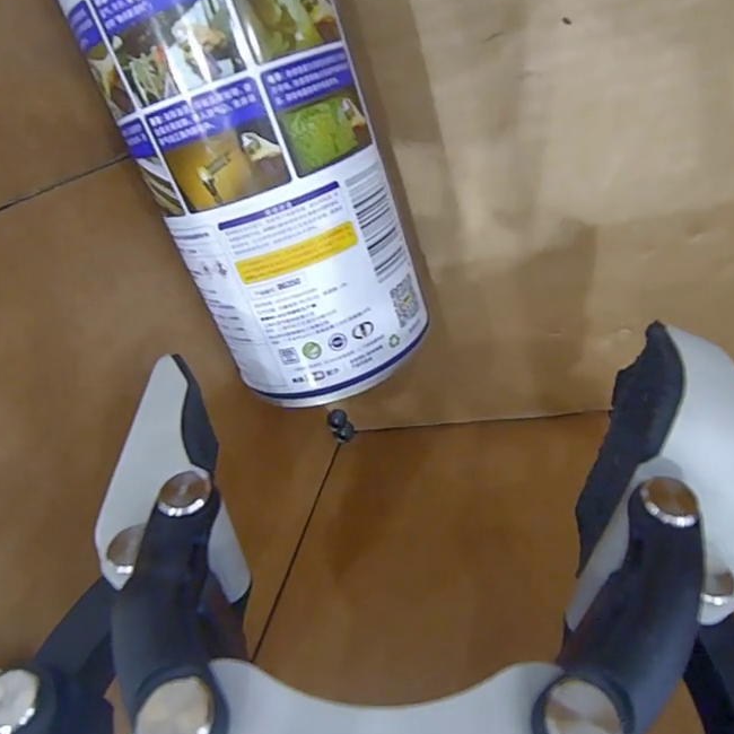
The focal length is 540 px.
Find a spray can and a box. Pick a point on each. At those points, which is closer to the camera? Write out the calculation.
Spray can: pixel (228, 81), depth ~ 11.7 cm
Box: pixel (657, 58), depth ~ 14.8 cm
Comparison: 11.7 < 14.8
Answer: spray can
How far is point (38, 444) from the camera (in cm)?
11.5
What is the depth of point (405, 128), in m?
0.172
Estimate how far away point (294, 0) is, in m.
0.117
